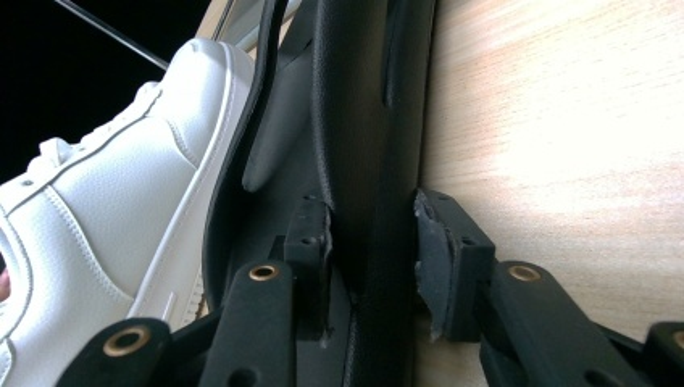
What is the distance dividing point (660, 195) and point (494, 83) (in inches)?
2.45

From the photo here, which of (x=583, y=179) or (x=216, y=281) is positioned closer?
(x=583, y=179)

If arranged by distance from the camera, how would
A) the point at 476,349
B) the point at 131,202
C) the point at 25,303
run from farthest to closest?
the point at 131,202 → the point at 25,303 → the point at 476,349

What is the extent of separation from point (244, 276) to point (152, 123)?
181 millimetres

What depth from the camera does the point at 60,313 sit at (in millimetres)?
160

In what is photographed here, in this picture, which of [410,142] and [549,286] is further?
[410,142]

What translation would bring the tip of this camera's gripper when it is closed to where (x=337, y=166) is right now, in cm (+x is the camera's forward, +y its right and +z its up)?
(-2.7, -1.0, 1.5)

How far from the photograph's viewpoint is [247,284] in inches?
2.62

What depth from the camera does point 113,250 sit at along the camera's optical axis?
0.178 m

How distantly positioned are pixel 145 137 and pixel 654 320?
9.09 inches

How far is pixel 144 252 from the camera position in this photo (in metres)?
0.187

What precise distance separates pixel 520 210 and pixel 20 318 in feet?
0.679

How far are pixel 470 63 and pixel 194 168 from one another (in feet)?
0.534

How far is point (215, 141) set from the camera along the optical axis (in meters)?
0.221

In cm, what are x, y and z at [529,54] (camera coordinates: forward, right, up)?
(11.8, 6.4, 4.8)

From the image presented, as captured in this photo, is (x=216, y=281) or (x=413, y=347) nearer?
(x=413, y=347)

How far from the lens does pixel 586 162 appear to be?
0.093m

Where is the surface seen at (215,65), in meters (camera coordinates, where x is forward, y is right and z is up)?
(0.246, -0.088, 0.091)

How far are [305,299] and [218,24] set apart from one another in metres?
0.479

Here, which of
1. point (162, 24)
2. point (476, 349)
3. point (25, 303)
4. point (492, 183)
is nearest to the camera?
point (476, 349)

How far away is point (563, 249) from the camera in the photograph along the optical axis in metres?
0.089

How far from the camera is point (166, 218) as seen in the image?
198 mm

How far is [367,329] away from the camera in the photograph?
7.8cm

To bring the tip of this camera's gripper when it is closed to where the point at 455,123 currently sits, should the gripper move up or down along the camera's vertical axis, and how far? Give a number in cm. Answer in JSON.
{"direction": "up", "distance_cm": 3.5}

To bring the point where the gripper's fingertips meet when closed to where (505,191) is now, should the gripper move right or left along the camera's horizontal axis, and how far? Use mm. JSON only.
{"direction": "right", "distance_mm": 41}

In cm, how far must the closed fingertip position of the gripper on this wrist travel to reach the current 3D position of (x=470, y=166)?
3.9

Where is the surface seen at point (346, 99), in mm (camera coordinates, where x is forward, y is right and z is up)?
(87, 1, 24)
